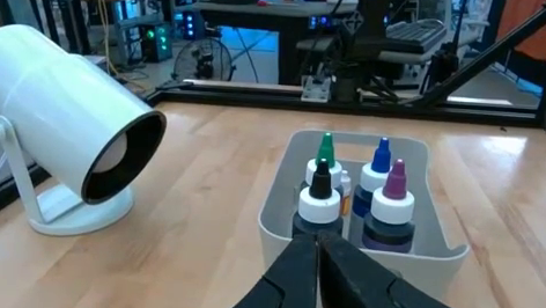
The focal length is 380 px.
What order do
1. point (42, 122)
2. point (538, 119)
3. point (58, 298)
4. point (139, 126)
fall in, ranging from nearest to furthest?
1. point (58, 298)
2. point (42, 122)
3. point (139, 126)
4. point (538, 119)

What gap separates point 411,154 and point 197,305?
0.26 metres

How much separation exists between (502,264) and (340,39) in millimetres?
462

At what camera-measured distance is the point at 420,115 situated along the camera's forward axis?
0.70 metres

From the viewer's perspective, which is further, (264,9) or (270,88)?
(264,9)

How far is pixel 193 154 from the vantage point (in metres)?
0.54

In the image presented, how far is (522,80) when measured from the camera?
3.73m

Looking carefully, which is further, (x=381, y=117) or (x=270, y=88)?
(x=270, y=88)

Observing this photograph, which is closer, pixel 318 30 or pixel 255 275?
pixel 255 275

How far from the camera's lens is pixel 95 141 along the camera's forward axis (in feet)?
1.03

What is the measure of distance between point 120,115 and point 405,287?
31.1 centimetres

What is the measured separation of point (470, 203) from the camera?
17.03 inches

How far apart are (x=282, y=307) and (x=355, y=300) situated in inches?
0.66

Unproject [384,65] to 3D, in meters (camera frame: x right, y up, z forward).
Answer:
(0.289, 0.228, 0.979)

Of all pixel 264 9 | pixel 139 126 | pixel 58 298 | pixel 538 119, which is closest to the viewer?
pixel 58 298

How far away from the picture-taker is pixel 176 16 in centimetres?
440.8

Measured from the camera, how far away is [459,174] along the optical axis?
1.631ft

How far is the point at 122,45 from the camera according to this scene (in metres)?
4.06

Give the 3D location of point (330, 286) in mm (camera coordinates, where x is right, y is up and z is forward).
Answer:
(14, -32, 89)

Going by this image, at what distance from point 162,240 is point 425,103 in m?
0.56

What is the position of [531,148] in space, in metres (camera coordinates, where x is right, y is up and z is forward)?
(0.407, 0.008, 0.582)

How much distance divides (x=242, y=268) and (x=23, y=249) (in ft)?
0.69

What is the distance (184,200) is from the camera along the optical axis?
0.43 metres
